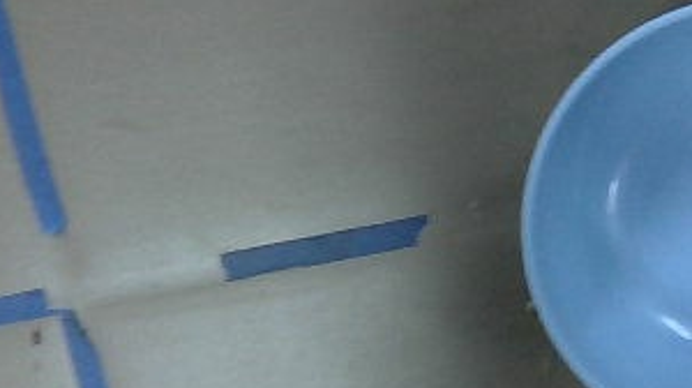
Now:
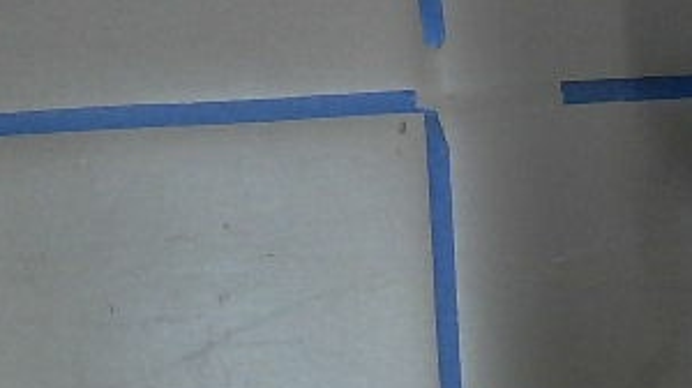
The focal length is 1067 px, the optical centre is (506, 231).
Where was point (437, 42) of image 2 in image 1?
[56, 227]
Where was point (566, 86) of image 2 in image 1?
[227, 259]
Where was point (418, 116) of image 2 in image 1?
[53, 320]
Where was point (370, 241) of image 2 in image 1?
out of view
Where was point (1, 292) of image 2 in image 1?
out of view
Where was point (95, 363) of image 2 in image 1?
out of view
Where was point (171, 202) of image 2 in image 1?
out of view
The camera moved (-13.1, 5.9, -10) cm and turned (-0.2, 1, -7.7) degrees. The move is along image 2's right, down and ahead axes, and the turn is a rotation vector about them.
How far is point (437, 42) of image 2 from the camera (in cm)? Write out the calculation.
In image 1: (56, 227)
Lens distortion: small
Without the rotation = (56, 227) rotated by (0.2, -1, 7.7) degrees = (39, 161)
Disparity in x = 39 - 437 = -398 px
Pixels from centre = 39 - 506 = -467 px
Depth = (focal length × move right - pixels from centre × move ahead) / disparity = (1067 × (-13.1) - (-467) × (-10)) / (-398) = (-13977.7 - 4670) / (-398) = -18647.7 / (-398) = 46.9 cm
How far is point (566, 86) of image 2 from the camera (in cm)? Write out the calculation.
In image 1: (227, 259)
Lens distortion: small
Without the rotation = (227, 259) rotated by (0.2, -1, 7.7) degrees = (206, 216)
Disparity in x = 206 - 566 = -360 px
Pixels from centre = 206 - 506 = -300 px
Depth = (focal length × move right - pixels from centre × move ahead) / disparity = (1067 × (-13.1) - (-300) × (-10)) / (-360) = (-13977.7 - 3000) / (-360) = -16977.7 / (-360) = 47.2 cm
